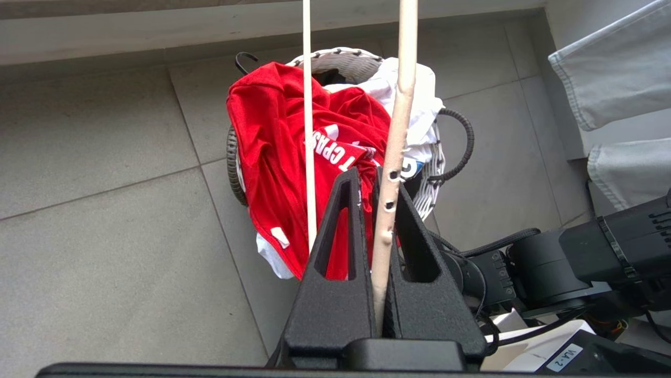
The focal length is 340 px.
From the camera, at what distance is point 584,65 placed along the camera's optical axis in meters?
0.687

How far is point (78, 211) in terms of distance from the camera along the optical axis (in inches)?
26.76

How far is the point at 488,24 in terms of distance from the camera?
3.993 ft

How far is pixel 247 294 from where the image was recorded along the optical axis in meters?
0.809

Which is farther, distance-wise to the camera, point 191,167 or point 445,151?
point 445,151

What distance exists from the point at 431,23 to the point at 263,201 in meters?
0.889

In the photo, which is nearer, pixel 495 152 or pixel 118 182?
pixel 118 182

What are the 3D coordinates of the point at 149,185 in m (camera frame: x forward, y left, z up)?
(0.738, 0.401, 0.019)

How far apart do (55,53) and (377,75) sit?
56.3 cm

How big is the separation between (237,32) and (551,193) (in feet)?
4.248

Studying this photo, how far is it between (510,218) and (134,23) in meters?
1.250

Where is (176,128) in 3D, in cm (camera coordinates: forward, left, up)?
(76.9, 35.7, 14.9)

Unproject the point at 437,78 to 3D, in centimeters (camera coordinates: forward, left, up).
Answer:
(111.3, -33.7, 37.9)

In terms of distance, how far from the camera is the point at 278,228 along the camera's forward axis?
46.7cm

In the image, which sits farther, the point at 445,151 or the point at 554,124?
the point at 554,124

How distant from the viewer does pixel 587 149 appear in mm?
1311

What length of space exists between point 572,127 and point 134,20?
1.512 meters

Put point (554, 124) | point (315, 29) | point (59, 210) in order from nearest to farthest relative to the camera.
point (59, 210)
point (315, 29)
point (554, 124)

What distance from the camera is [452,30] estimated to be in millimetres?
1144

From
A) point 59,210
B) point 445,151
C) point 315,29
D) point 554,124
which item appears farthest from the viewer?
point 554,124

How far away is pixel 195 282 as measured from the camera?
761 mm

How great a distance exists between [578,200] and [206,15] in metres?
1.565

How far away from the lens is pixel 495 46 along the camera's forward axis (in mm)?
1231
